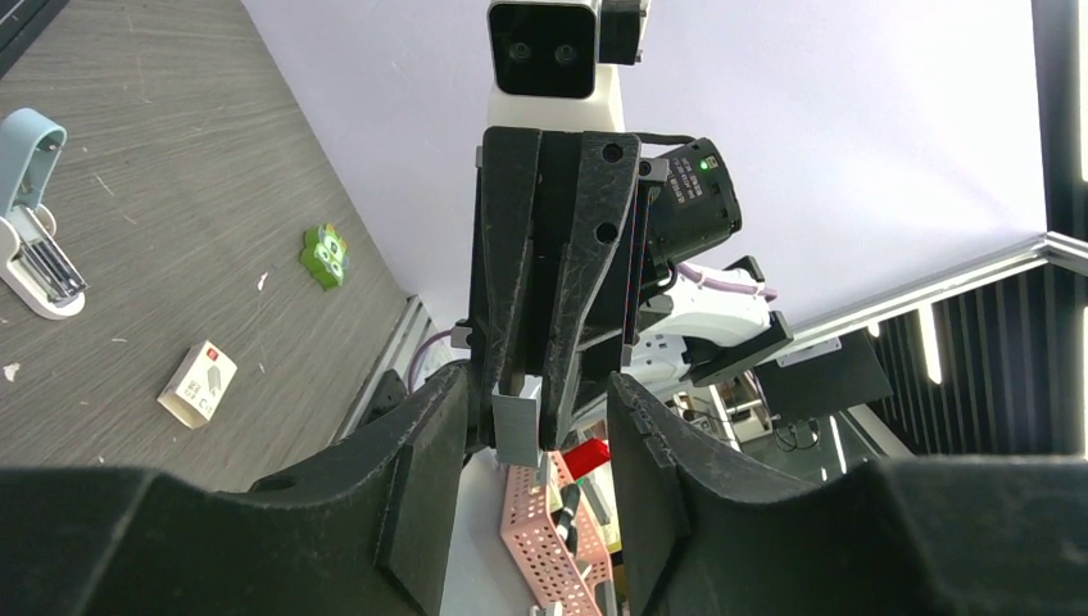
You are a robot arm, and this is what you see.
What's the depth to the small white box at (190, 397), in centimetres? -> Depth: 35.6 cm.
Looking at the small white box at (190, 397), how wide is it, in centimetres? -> About 3.2 cm, judging by the image.
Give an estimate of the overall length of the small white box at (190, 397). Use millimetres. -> Looks like 52 mm.
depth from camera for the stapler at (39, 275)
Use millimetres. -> That's 296 mm.
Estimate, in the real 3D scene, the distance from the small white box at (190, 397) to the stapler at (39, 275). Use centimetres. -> Looks like 10.5 cm.
